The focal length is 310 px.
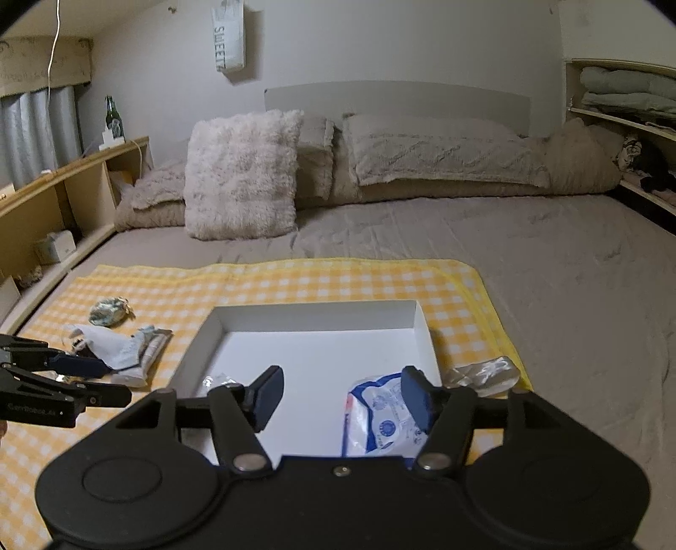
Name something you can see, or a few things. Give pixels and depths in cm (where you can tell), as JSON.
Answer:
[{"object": "blue-and-white tissue pack", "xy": [380, 423], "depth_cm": 28.3}, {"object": "clear plastic bag", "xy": [486, 372]}, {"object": "white shallow box", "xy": [313, 320], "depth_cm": 47.0}]

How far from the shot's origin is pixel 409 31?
35.86 inches

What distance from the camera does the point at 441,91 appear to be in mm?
1057

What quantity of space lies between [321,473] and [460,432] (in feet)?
0.112

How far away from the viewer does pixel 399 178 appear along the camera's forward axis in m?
0.895

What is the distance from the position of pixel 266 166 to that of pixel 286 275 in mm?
335

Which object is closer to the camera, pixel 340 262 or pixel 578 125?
pixel 340 262

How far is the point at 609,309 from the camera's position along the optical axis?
0.439m

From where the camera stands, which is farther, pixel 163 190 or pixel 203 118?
pixel 203 118

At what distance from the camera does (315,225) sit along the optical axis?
836 mm

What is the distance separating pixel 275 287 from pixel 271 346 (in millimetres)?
161

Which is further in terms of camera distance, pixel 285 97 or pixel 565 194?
pixel 285 97

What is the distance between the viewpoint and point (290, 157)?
2.545ft

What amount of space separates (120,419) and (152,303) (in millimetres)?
624

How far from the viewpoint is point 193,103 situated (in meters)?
1.025

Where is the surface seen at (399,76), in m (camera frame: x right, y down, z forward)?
(0.220, -0.870, 1.027)

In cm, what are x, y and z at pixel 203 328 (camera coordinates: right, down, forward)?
(-21.0, 5.1, 43.2)

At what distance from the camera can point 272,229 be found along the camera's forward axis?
78.5 centimetres
